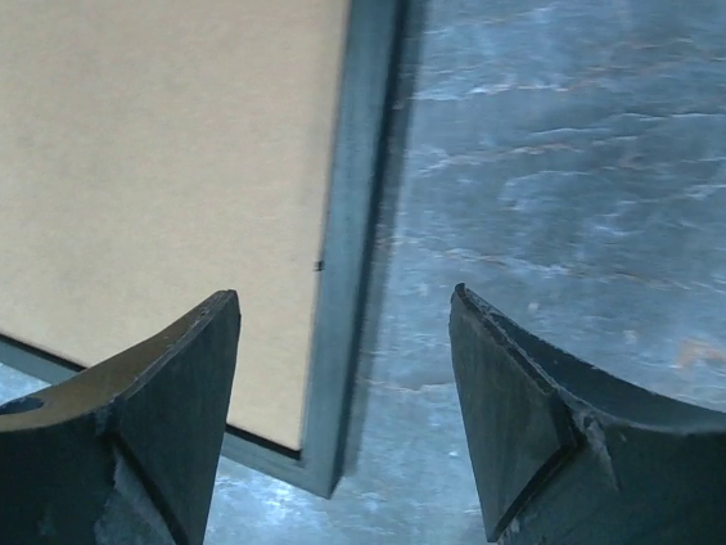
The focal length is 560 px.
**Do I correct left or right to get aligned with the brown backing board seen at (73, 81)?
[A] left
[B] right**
A

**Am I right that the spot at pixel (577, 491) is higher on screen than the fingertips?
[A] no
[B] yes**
A

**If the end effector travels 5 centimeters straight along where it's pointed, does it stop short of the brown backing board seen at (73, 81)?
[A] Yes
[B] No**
A

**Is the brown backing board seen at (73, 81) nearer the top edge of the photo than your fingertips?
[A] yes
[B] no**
A

